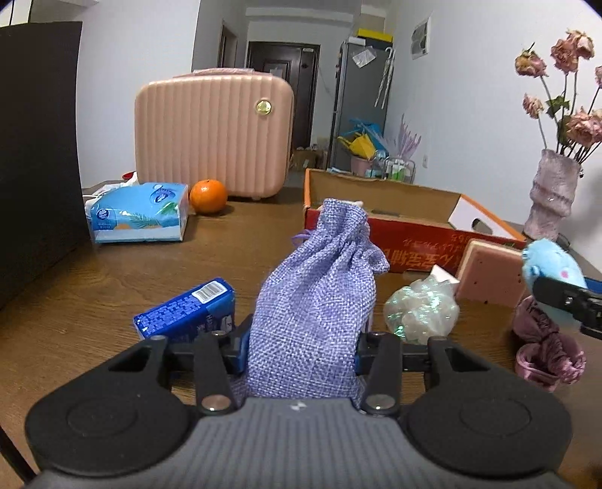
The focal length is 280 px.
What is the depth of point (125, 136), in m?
2.364
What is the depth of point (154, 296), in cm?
25.6
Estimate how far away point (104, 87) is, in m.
2.066
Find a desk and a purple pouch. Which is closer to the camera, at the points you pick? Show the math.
Desk: pixel (113, 286), depth ≈ 25.8 cm
Purple pouch: pixel (320, 293), depth ≈ 12.4 cm
Comparison: 12.4 < 25.8
Closer to the camera: purple pouch
